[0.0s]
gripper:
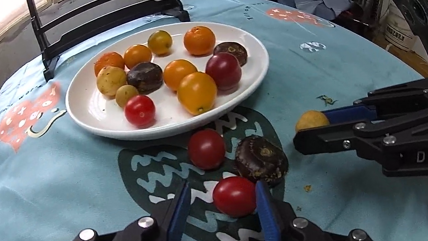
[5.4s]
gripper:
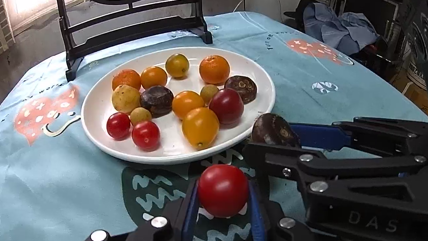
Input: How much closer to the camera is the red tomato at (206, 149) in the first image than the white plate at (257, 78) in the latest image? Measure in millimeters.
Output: 134 mm
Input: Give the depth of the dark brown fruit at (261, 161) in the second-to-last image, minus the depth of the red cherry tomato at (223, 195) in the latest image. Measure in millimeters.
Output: 36 mm
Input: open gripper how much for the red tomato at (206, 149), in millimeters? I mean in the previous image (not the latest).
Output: approx. 29 mm
